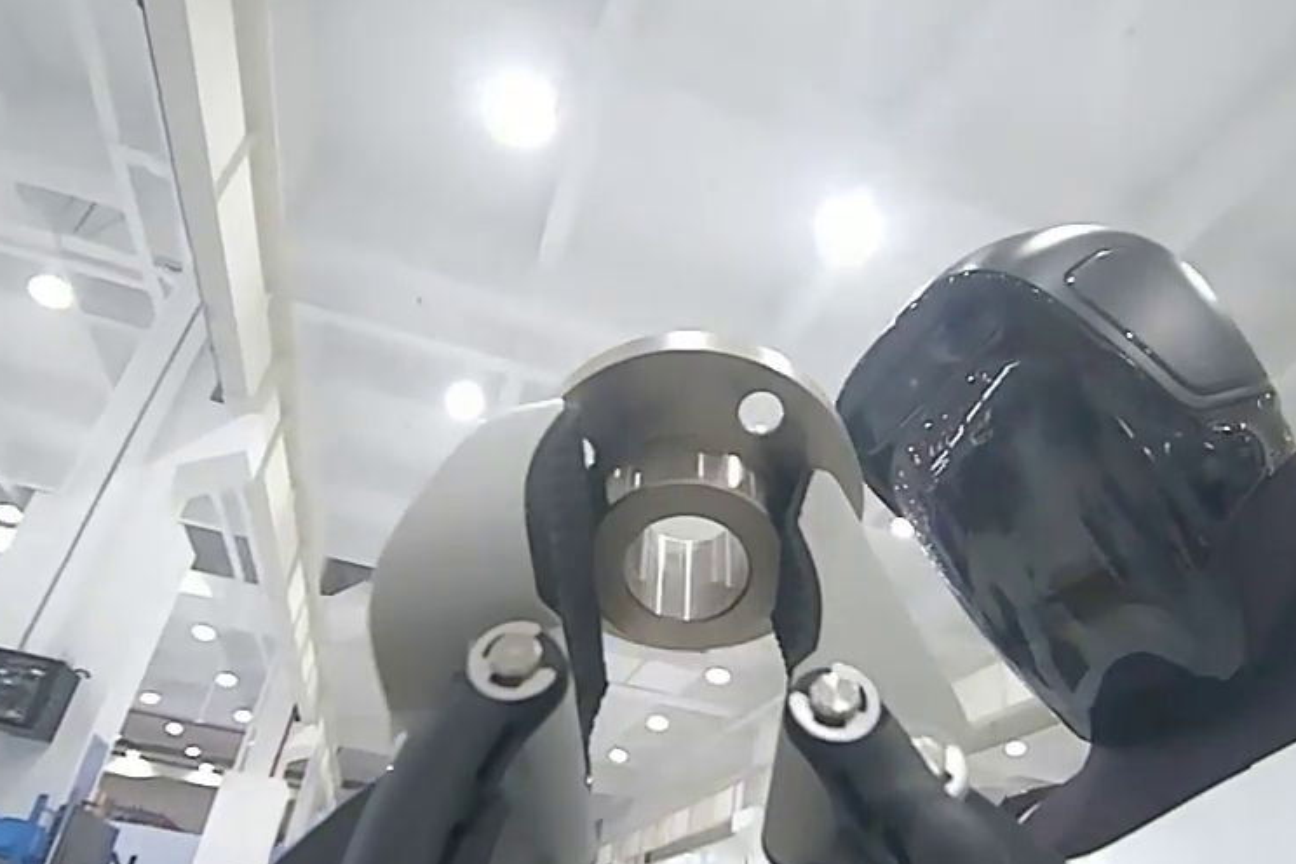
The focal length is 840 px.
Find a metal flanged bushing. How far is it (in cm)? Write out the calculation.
Pixel: (704, 436)
Opposite edges: (695, 333), (746, 642)
Size in the image = √((746 - 695)² + (642 - 333)²) = 313 px
Physical size ≈ 5.1 cm
Distance = focal length × physical size / size in the image = 840 × 5.1 / 313 = 13.7 cm
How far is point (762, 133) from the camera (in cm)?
473.4
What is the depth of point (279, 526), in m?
7.130
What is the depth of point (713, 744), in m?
8.633
